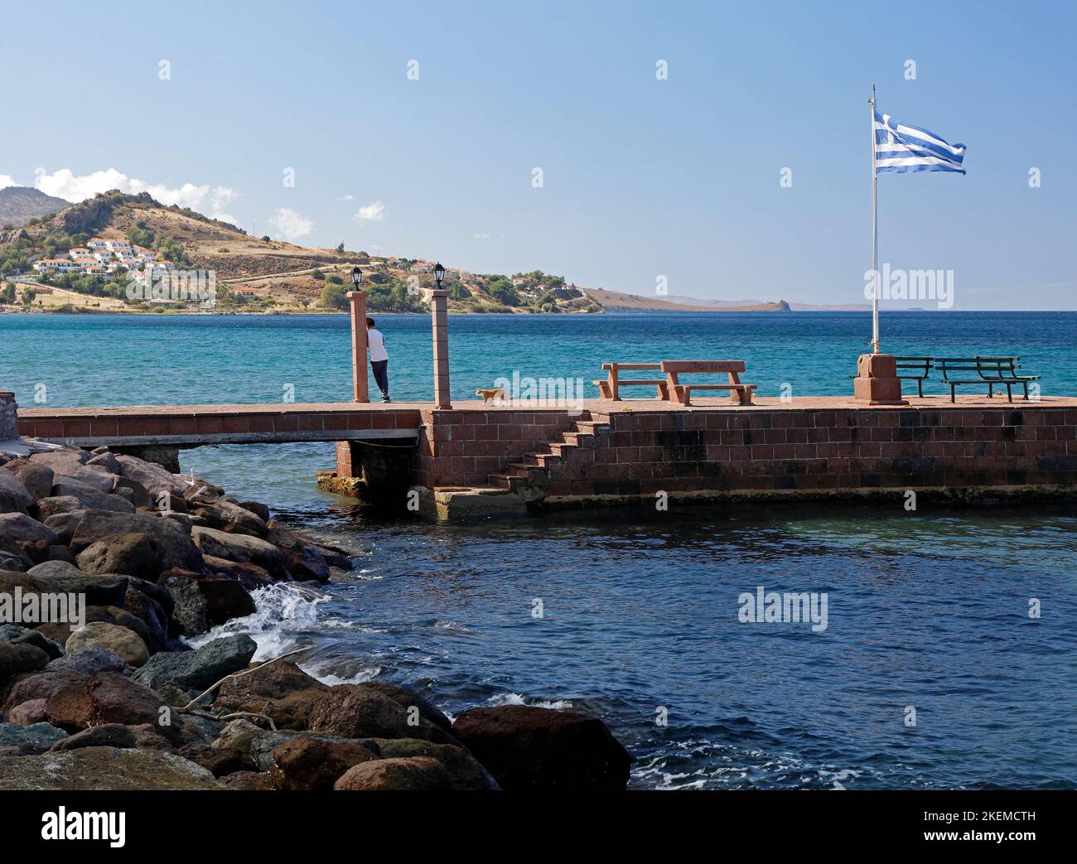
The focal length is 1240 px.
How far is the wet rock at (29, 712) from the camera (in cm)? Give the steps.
Endpoints: (7, 715), (45, 709)
True size ≈ 24.4 cm
Size in pixels = √((45 - 7)² + (715 - 709)²) = 38 px
Depth = focal length × true size / size in pixels = 1240 × 24.4 / 38 = 796.2 cm
